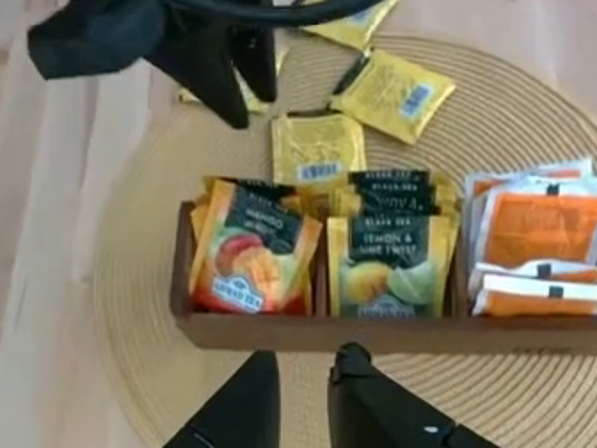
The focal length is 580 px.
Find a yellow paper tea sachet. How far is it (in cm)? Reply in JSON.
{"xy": [393, 93], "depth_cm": 42.0}
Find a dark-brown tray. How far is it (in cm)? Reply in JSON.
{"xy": [461, 333], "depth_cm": 31.4}
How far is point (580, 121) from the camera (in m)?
0.392
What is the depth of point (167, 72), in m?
0.300
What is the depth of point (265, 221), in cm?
32.8
